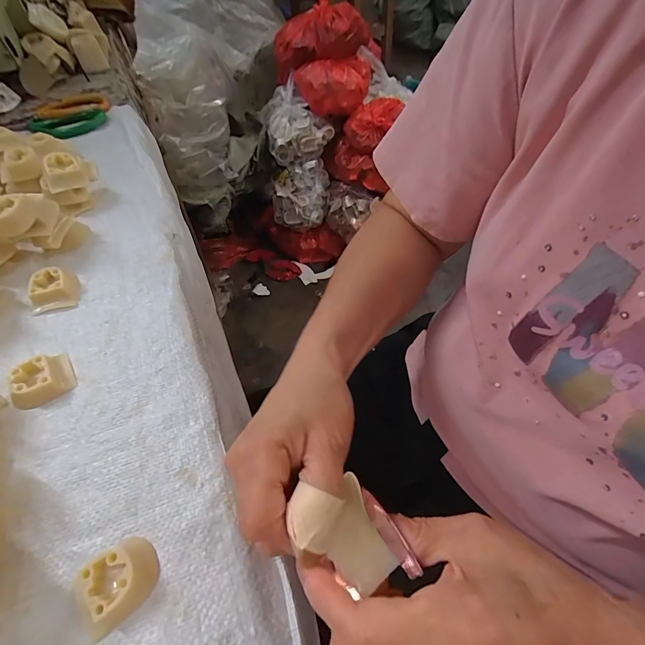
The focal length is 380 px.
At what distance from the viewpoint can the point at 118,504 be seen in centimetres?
25.4

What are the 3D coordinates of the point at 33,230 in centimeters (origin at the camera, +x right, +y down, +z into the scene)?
(-27.0, -8.6, 35.4)

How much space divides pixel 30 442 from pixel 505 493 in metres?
0.343

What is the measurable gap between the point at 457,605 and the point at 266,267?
1.275 metres

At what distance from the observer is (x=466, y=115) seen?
236 millimetres

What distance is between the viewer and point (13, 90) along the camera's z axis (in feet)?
1.803

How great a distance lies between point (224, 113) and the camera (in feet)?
3.587

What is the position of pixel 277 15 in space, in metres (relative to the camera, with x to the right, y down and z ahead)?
(-0.151, -1.042, 1.285)

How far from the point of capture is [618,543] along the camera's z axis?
227mm

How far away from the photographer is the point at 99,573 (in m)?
0.222

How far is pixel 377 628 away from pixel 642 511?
0.521ft

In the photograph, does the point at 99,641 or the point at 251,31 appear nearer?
the point at 99,641

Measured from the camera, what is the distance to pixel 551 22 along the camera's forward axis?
18.3 cm

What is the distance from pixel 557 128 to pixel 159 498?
32.4 centimetres

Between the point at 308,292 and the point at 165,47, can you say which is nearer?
the point at 165,47

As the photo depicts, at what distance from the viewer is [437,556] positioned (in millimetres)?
178

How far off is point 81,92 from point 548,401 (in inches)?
28.17

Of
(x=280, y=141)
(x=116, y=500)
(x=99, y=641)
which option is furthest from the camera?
(x=280, y=141)

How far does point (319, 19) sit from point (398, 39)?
5.343ft

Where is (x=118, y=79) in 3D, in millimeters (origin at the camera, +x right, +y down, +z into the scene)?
(-325, -386, 603)

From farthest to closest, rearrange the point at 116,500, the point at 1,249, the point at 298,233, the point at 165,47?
1. the point at 298,233
2. the point at 165,47
3. the point at 1,249
4. the point at 116,500

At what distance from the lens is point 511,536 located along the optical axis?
0.176m

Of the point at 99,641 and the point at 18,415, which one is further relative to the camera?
the point at 18,415
